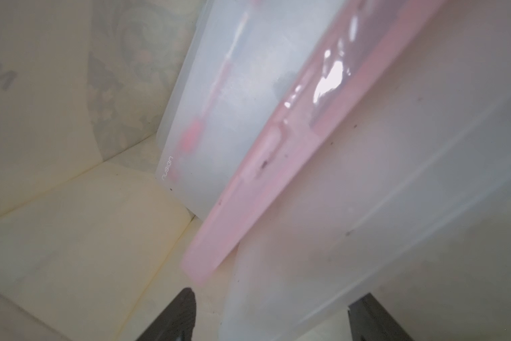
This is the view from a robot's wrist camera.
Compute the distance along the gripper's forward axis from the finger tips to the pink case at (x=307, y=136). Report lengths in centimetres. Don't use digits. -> One centimetre
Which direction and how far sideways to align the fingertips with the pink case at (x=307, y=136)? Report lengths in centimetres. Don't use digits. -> One centimetre to the right
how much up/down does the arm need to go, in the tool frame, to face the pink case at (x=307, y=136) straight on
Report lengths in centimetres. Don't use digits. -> Six centimetres up
